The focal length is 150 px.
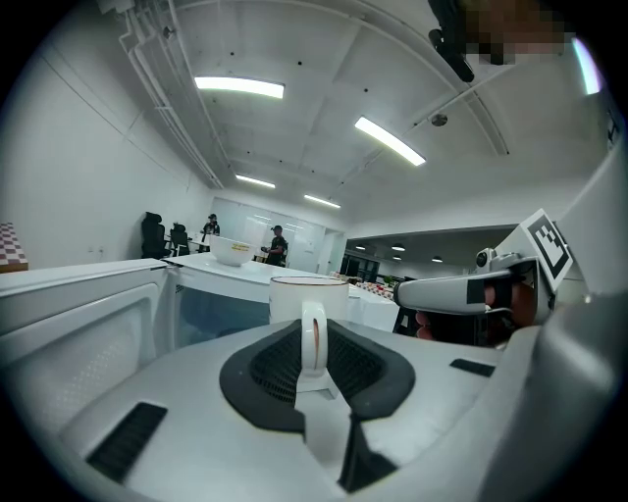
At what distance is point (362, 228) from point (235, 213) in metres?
4.48

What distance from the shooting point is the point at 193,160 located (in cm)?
288.6

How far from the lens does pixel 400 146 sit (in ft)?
5.35

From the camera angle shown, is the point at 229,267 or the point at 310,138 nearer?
the point at 229,267

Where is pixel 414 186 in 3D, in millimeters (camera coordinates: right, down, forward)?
(2530, -1553, 3117)

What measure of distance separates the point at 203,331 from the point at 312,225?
5.36 meters

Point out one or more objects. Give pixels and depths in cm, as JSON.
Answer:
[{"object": "handle", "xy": [311, 335], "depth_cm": 9.5}]

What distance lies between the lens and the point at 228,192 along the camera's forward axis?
4847mm

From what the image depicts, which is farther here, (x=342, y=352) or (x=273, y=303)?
(x=273, y=303)

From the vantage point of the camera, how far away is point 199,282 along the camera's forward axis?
7.40 inches

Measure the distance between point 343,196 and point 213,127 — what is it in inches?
179.53

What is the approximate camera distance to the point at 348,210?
227.96 inches

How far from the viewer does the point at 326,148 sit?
130.03 inches

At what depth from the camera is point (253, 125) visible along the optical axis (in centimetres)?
277.6

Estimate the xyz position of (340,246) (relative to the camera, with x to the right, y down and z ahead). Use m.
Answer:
(1.034, -0.087, 5.638)

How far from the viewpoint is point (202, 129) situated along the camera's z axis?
247.8 cm

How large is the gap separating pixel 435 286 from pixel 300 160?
4753mm

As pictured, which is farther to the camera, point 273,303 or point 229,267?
point 229,267
